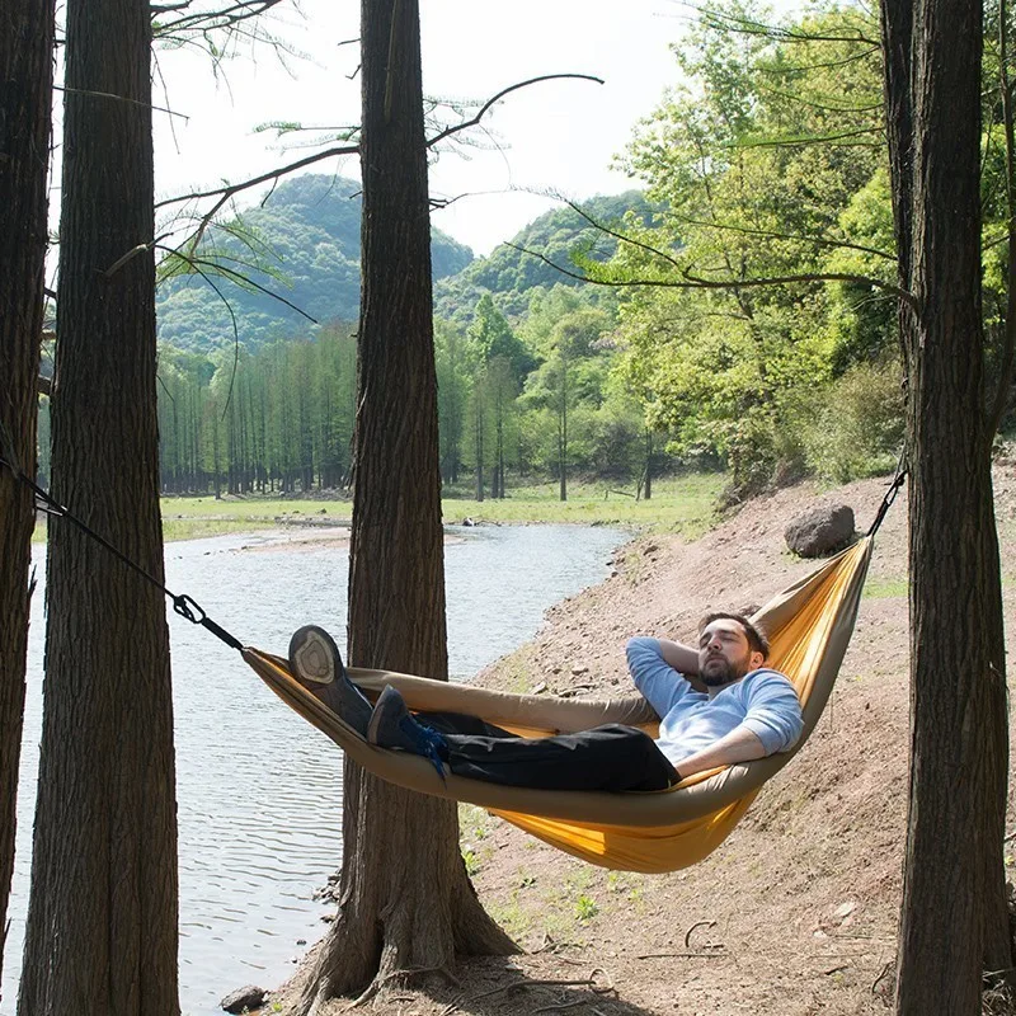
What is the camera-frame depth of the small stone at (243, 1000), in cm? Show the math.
Opposite edges: (221, 1009), (266, 991)
Real size parallel to the image plane ≈ 19.2 cm
Size in the image = √((266 − 221)² + (1009 − 991)²) = 48 px
Focal length ≈ 1170 px
Depth = focal length × real size ÷ size in the image = 1170 × 19.2 ÷ 48 = 468.0 cm
